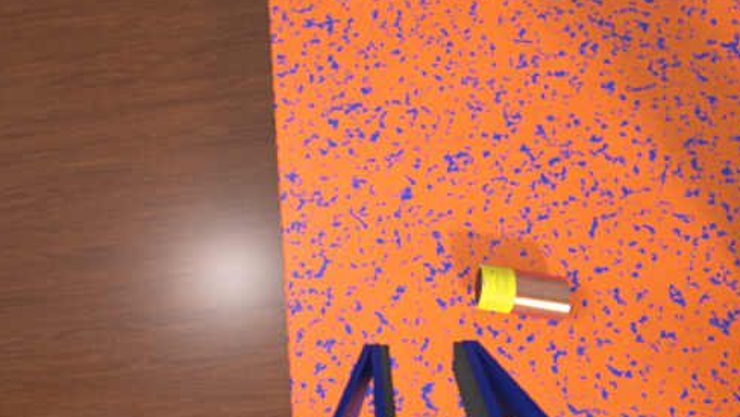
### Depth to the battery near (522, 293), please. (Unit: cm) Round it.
30

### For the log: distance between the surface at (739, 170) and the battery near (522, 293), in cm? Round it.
21

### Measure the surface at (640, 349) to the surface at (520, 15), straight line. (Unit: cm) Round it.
29

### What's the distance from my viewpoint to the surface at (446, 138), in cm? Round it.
36

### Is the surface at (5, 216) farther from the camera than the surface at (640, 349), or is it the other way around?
surface at (5, 216)

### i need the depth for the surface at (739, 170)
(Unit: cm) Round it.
34

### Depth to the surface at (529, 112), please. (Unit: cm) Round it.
36

